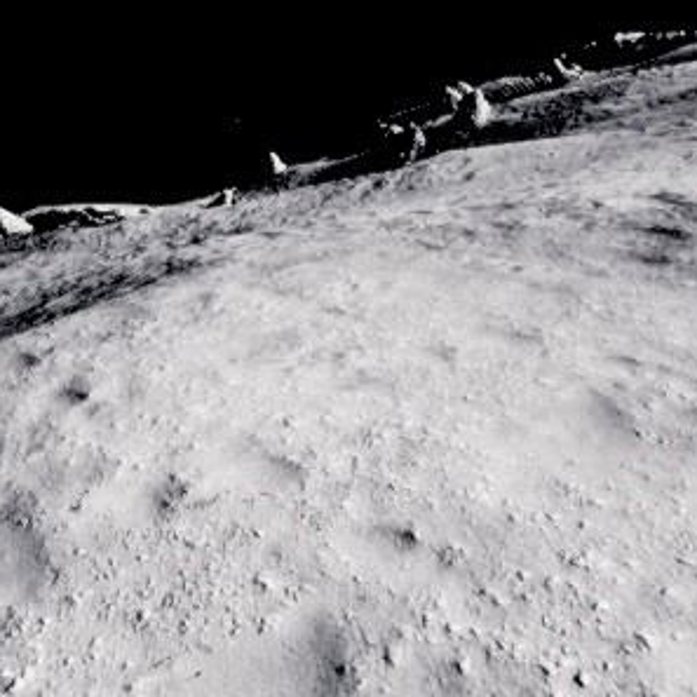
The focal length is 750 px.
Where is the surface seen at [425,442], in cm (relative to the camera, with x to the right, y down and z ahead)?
(72, 89, 690)

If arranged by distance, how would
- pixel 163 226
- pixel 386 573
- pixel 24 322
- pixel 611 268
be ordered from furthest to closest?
pixel 163 226 > pixel 24 322 > pixel 611 268 > pixel 386 573

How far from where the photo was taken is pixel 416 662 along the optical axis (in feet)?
14.2

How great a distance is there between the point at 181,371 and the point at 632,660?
5.94 m

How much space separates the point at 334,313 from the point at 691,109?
1185 inches

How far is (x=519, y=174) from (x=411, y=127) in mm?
44671

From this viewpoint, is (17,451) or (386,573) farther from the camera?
(17,451)

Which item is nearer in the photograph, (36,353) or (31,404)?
(31,404)

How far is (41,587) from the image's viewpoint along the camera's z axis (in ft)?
17.2

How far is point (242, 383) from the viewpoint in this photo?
832cm

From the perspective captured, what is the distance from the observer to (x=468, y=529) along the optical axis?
5499 mm

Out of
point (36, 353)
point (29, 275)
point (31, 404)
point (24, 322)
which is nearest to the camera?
point (31, 404)

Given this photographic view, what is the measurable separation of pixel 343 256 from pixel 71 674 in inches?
433

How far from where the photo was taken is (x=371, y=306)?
36.9ft

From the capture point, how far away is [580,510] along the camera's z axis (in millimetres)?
5648

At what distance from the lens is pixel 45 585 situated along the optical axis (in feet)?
17.3

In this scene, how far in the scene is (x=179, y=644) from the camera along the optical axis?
4628 millimetres

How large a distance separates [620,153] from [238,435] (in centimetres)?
2429

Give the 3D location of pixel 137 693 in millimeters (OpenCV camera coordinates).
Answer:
(-1297, 2101, 4272)

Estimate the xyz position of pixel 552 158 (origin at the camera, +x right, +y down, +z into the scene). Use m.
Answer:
(7.85, -6.94, 30.96)

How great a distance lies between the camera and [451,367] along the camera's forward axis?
8.65m

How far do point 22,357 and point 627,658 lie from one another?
301 inches

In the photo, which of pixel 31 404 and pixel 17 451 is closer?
pixel 17 451
